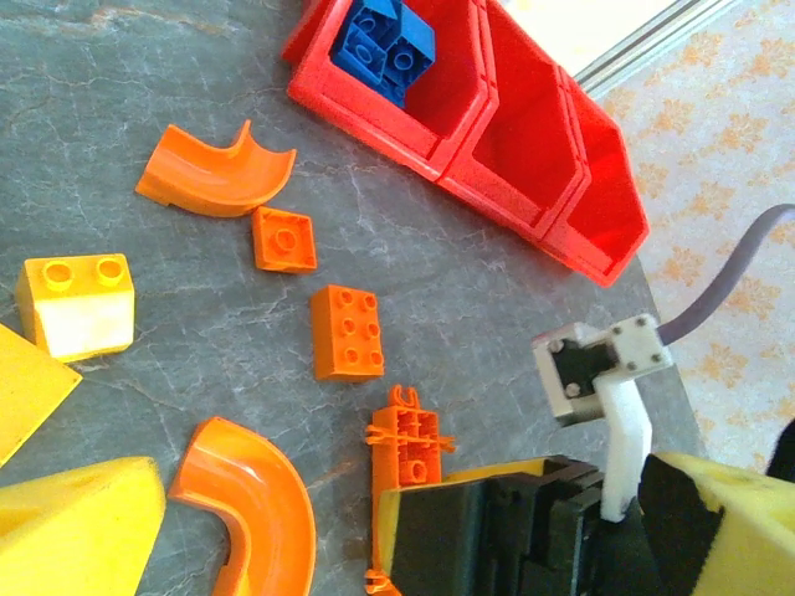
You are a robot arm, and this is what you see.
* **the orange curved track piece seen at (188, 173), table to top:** 0.019 metres
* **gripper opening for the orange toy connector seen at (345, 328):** 0.035 metres
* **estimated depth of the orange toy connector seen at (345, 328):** 0.250 metres
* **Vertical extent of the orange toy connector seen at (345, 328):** 0.023 metres
